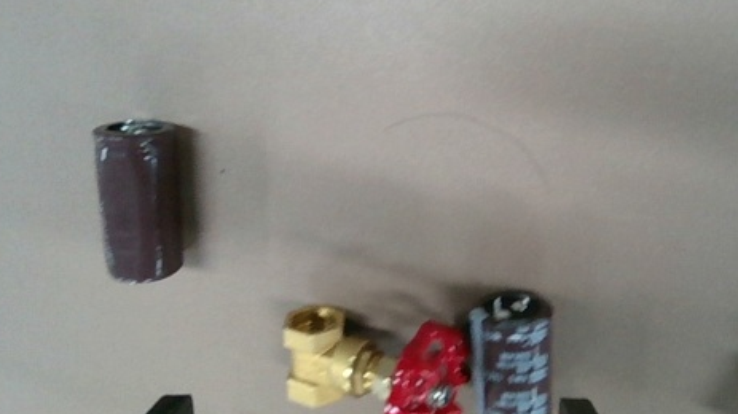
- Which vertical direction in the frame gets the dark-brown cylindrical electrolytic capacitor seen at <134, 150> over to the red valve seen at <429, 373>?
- down
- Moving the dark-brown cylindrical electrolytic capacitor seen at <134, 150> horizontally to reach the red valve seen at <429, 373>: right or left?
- right
